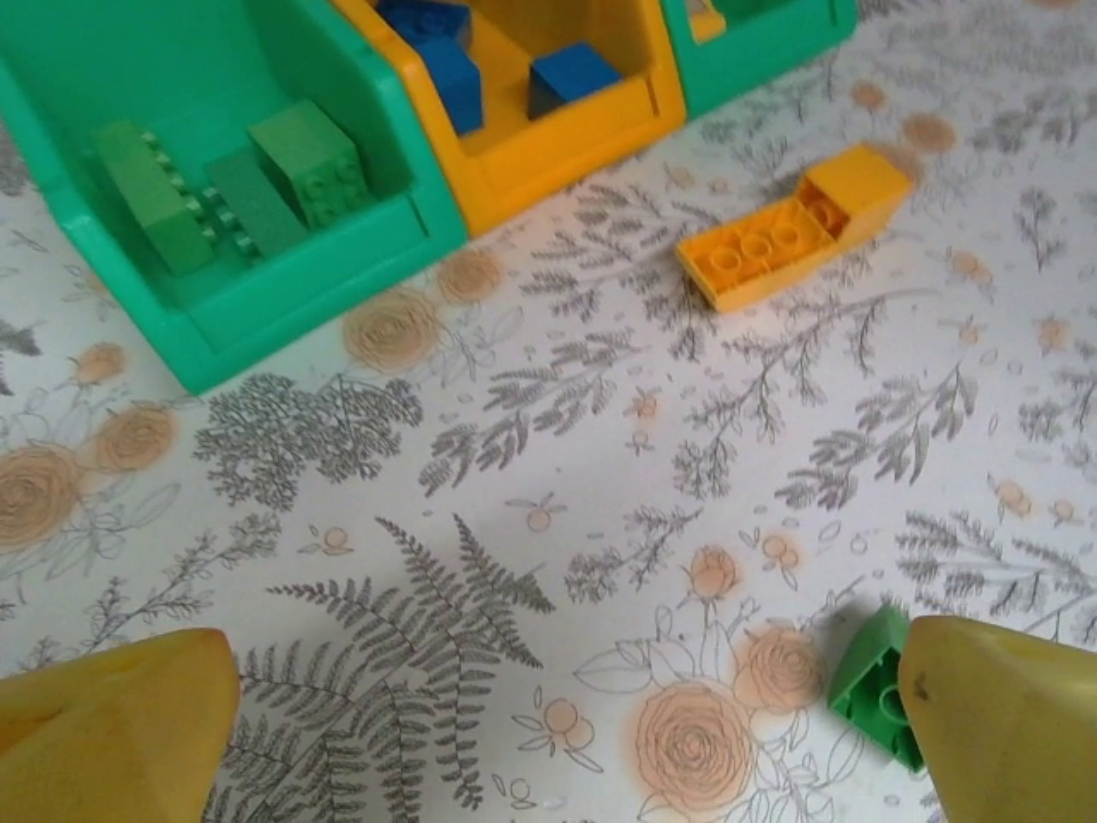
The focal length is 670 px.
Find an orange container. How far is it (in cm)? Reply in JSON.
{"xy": [516, 162], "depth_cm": 27.2}
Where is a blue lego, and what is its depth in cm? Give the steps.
Position in the image: (573, 72)
Endpoints: (531, 91), (604, 58)
Span in pixels = √((604 − 531)² + (91 − 58)²) = 80 px
True span ≈ 3.7 cm
Distance = focal length × true span ÷ span in pixels = 670 × 3.7 ÷ 80 = 31.0 cm
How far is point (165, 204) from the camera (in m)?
0.263
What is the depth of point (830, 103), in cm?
36.0
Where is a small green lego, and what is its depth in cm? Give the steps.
Position in the image: (165, 210)
Endpoints: (110, 126), (202, 264)
Span in pixels = √((202 − 110)² + (264 − 126)²) = 166 px
True span ≈ 6.9 cm
Distance = focal length × true span ÷ span in pixels = 670 × 6.9 ÷ 166 = 27.8 cm
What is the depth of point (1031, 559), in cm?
24.8
